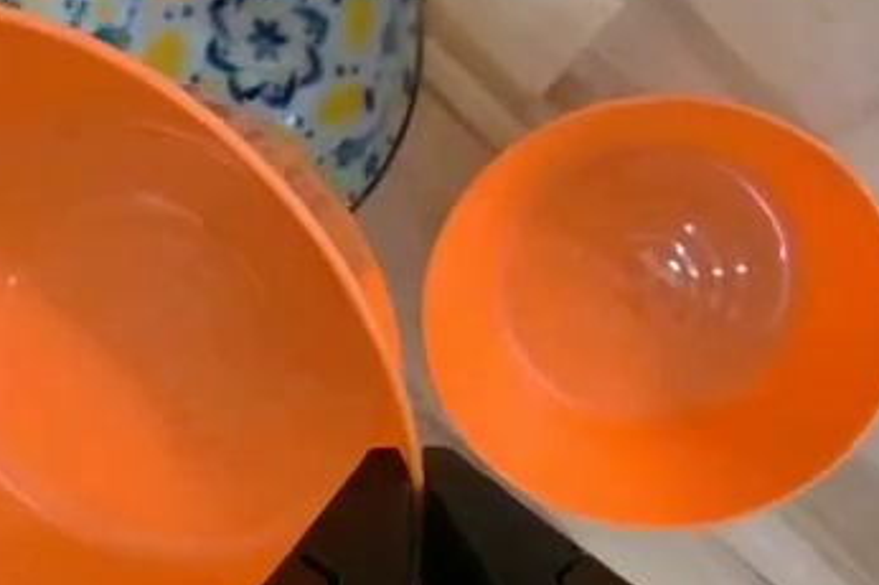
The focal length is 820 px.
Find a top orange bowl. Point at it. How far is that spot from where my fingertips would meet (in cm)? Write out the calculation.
Where the fingertips would meet: at (424, 480), depth ≈ 10.9 cm
Top orange bowl: at (666, 316), depth ≈ 25.2 cm
Ahead = object depth − fingertip depth = 25.2 − 10.9 = 14.3 cm
Right of the fingertips ≈ 8.8 cm
Down from the fingertips ≈ -2.6 cm
Straight-line distance = √(ahead² + right² + down²) = √(14.3² + 8.8² + (-2.6)²) = 17.0 cm
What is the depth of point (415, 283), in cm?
27.6
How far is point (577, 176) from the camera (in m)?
0.24
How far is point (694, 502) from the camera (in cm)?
23.3
